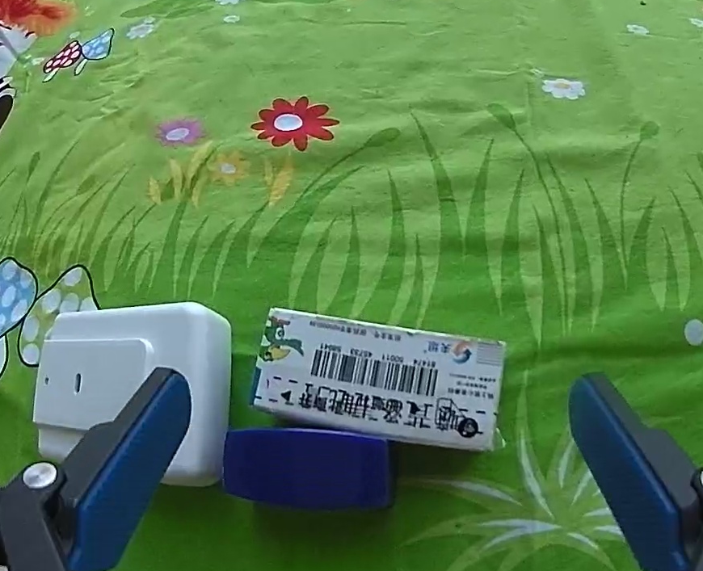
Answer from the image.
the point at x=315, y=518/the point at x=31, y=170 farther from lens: The point at x=31, y=170
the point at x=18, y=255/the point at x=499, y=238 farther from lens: The point at x=18, y=255
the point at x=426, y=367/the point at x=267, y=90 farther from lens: The point at x=267, y=90
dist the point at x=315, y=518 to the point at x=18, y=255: 0.193 m
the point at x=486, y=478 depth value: 0.151 m
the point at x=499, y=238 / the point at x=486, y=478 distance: 0.087 m
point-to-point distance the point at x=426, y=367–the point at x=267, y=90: 0.161 m
